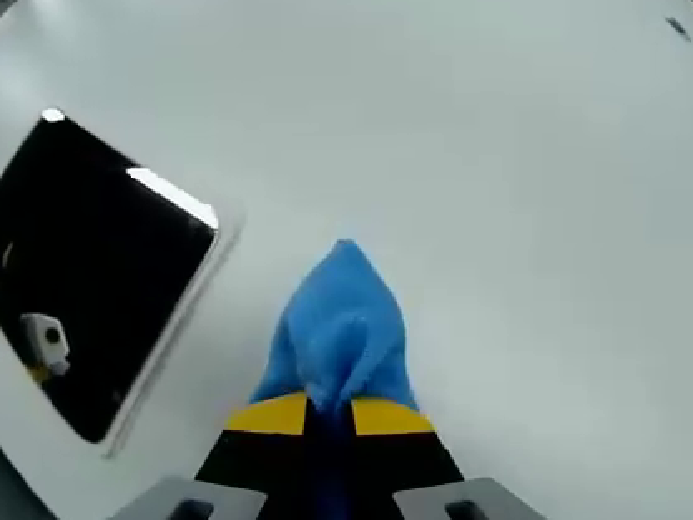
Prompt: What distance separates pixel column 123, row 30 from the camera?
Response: 22.7 centimeters, roughly.

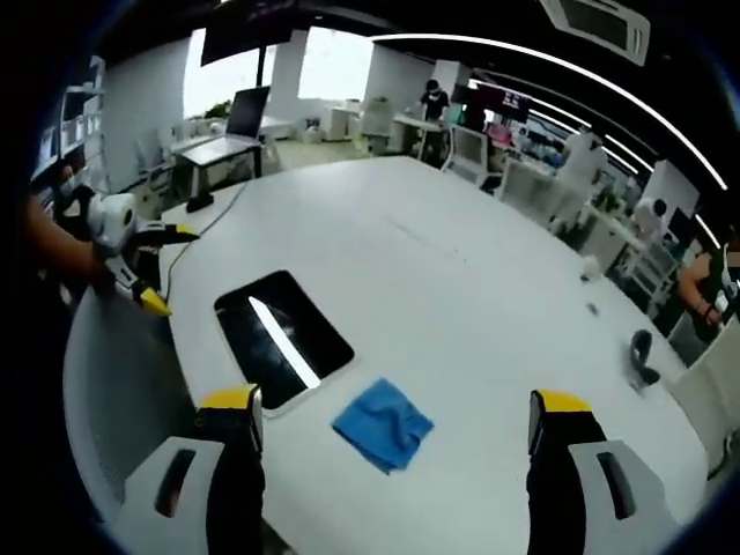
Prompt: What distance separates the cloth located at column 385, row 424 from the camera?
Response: 26.3 centimeters, roughly.

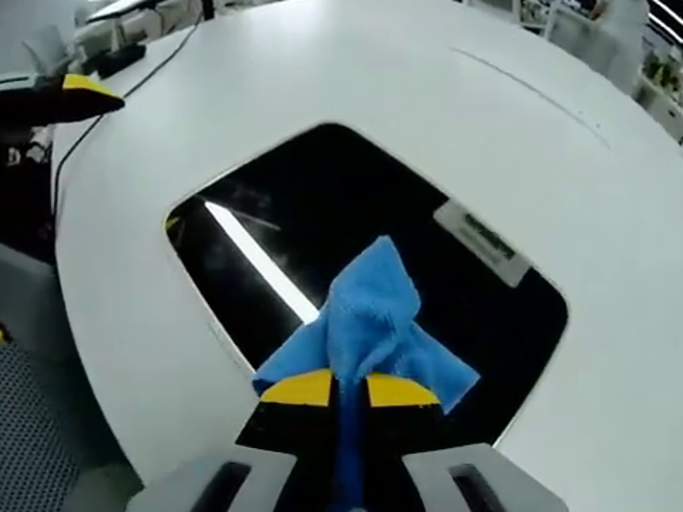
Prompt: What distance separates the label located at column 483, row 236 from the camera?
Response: 17.8 centimeters, roughly.

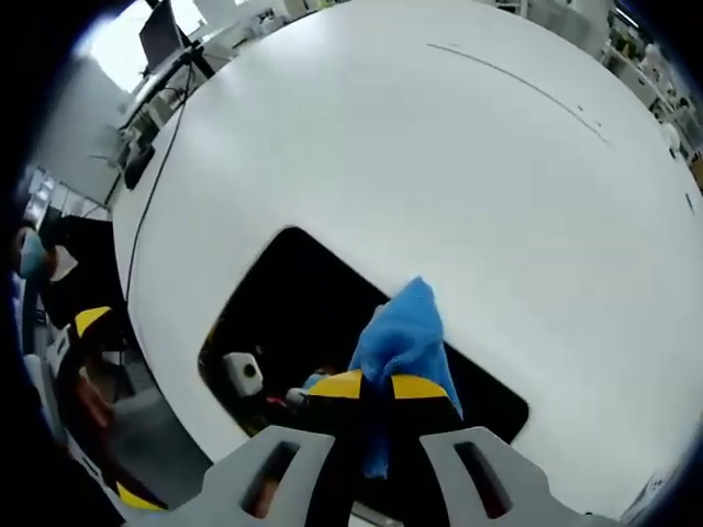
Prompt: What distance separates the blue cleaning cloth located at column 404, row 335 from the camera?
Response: 10.9 centimeters, roughly.

